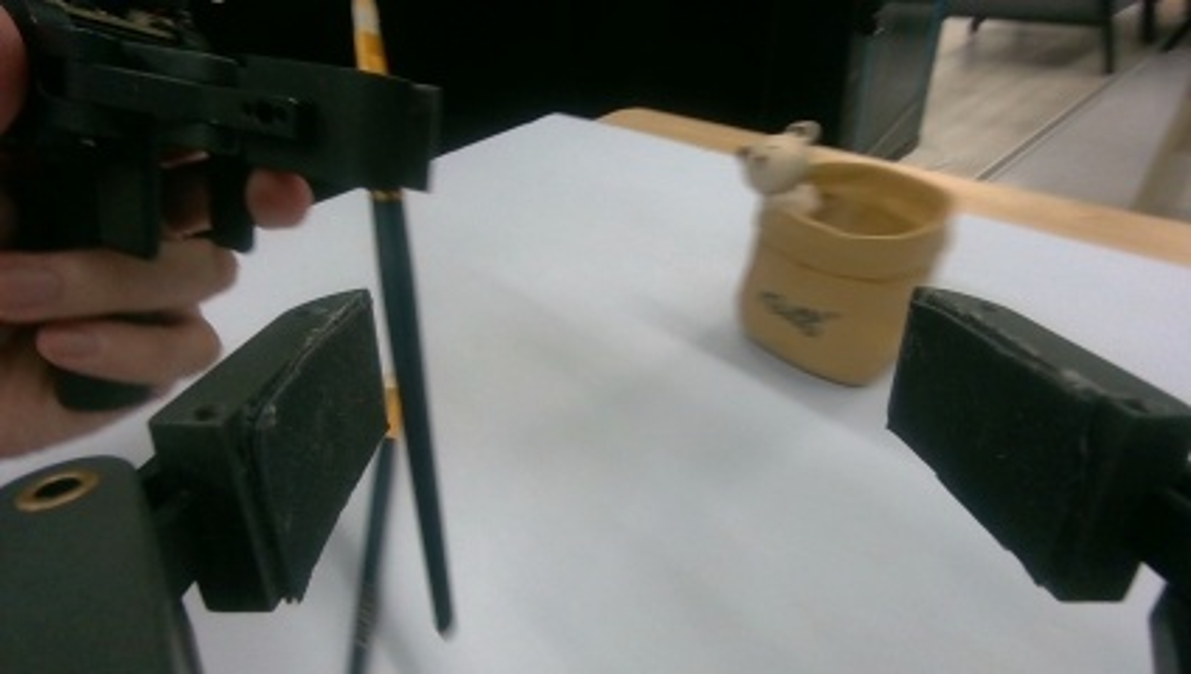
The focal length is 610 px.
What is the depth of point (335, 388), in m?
0.082
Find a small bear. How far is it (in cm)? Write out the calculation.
Pixel: (776, 158)
Opposite edges: (778, 136), (780, 209)
Apparent size = √((780 - 778)² + (209 - 136)²) = 73 px
Actual size ≈ 2.9 cm
Distance = focal length · actual size / apparent size = 610 · 2.9 / 73 = 24.2 cm
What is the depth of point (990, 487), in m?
0.074
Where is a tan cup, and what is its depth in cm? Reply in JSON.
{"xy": [846, 259], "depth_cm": 23.8}
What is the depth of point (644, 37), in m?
1.406
